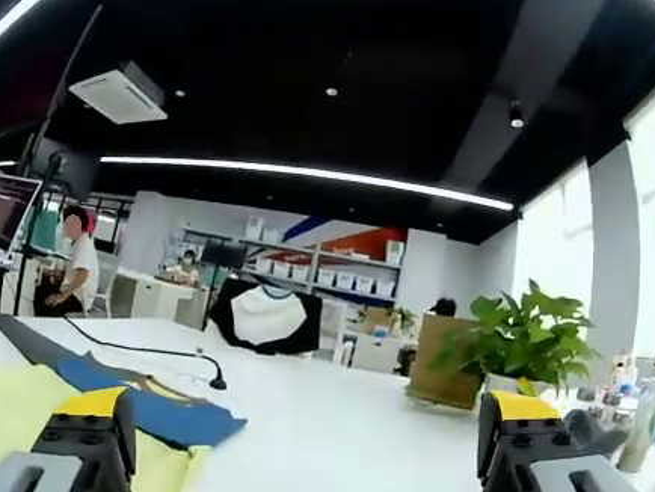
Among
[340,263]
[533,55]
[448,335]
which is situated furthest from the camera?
[340,263]

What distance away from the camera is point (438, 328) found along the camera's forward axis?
87.2 cm

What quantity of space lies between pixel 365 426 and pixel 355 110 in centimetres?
292.0

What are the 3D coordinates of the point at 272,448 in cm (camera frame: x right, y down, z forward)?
(-7.5, 29.3, 38.7)

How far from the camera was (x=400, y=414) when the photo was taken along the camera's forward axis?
65.8 centimetres

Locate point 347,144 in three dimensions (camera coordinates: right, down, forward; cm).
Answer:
(24.6, -118.9, 358.5)

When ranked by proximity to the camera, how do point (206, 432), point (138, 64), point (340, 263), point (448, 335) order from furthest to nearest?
point (340, 263) → point (138, 64) → point (448, 335) → point (206, 432)

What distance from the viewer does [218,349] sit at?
97.4 centimetres

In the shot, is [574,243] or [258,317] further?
[574,243]

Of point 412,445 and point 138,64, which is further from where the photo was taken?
point 138,64

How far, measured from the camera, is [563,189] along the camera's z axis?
2.809m

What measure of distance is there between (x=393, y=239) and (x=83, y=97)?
16.779 ft

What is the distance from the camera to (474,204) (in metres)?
4.464

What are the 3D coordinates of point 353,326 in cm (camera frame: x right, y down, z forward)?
(28.7, 85.9, 331.6)

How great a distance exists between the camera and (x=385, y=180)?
3.957 meters

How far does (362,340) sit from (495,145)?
2368 millimetres

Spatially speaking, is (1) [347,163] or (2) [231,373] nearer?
(2) [231,373]

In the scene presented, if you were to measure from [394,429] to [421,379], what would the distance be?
1.085 ft

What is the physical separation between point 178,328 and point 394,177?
11.867 ft

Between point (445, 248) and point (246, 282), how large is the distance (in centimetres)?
469.9

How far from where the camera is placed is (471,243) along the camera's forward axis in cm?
537.2

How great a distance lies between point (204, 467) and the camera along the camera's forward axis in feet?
0.950

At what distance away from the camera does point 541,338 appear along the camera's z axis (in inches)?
21.39
